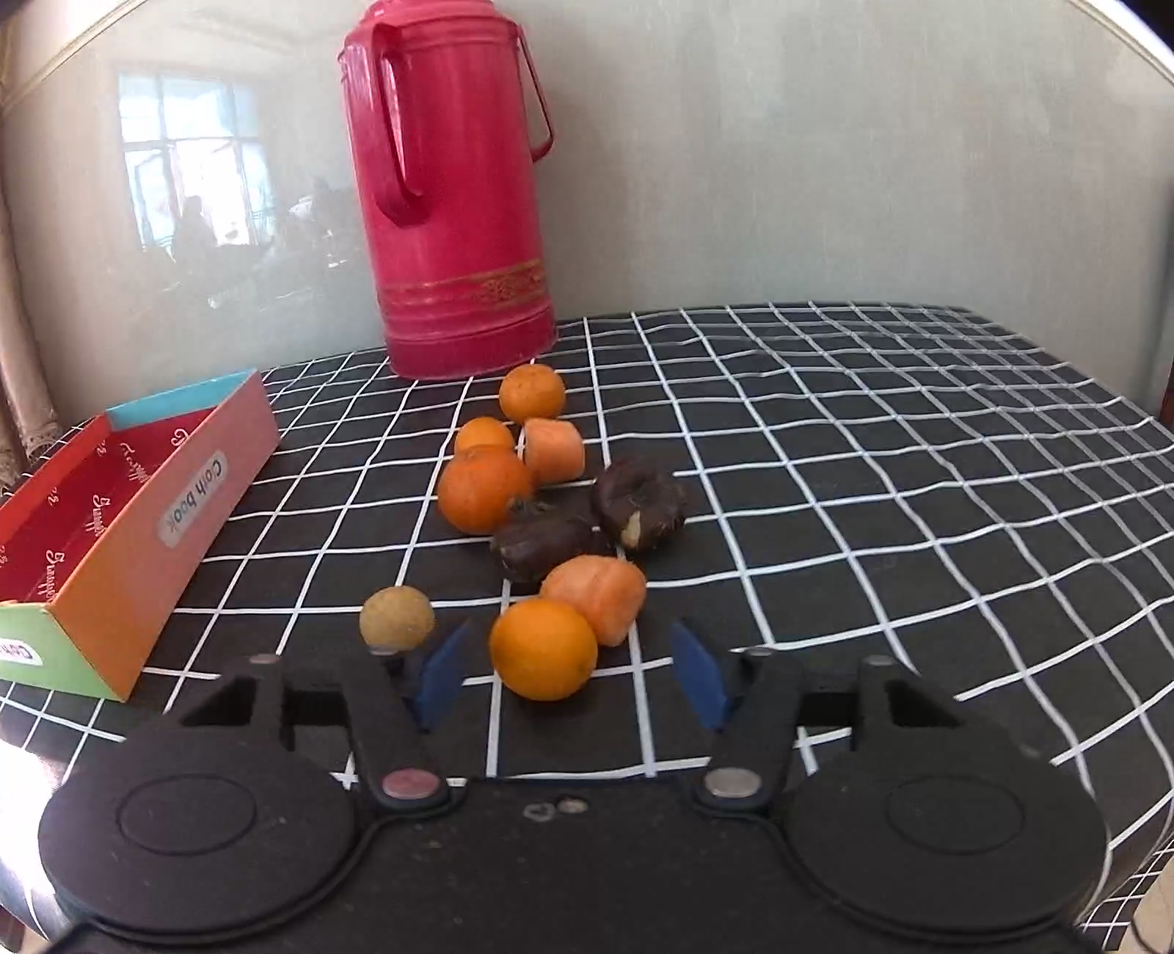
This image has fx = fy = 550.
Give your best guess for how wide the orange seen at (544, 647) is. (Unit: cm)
about 3.1 cm
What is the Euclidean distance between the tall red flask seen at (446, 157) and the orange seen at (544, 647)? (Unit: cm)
about 33.7 cm
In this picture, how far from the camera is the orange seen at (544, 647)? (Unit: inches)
about 6.1 in
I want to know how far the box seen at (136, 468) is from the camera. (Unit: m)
about 0.343 m
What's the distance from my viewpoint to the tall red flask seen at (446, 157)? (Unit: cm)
about 32.1 cm
